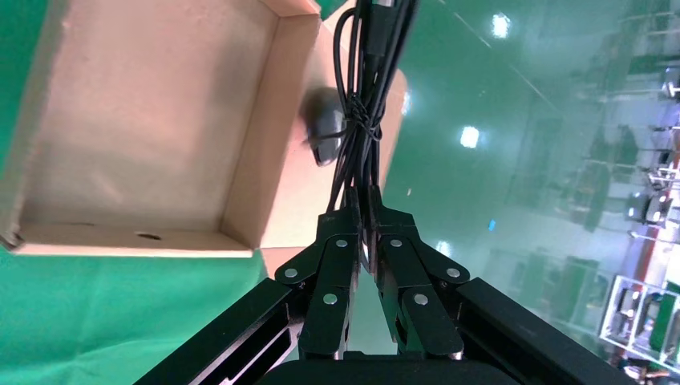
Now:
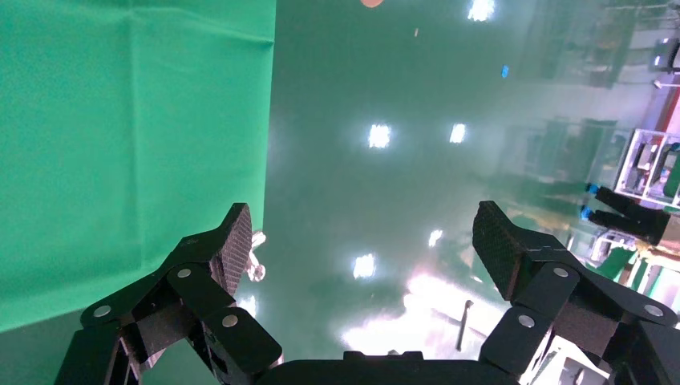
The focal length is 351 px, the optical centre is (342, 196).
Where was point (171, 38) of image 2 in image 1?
[122, 369]
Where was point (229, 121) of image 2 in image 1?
out of view
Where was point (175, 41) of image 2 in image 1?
[126, 370]
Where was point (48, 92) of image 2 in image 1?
out of view
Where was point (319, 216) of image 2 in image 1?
out of view
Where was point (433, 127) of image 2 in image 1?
hidden
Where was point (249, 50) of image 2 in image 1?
hidden
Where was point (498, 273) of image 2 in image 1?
on the gripper
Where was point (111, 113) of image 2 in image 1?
out of view
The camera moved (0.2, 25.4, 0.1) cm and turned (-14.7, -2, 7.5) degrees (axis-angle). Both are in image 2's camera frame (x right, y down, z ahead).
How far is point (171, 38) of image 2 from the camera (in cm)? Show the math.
Same point in image 1: (122, 369)
Lens distortion: small
Corrected for the turn = (122, 369) rotated by (14.7, 2, -7.5) degrees = (174, 288)
Parallax in y = 288 - 38 = 250 px
Pixels from centre = 288 - 196 = 92 px
Depth = (focal length * move down - pixels from centre * move ahead) / parallax = (351 * 25.4 - 92 * 0.1) / 250 = (8915.4 - 9.2) / 250 = 8906.2 / 250 = 35.6 cm
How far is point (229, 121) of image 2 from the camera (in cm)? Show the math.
Same point in image 1: out of view, so can't triangulate
Depth: about 41.6 cm
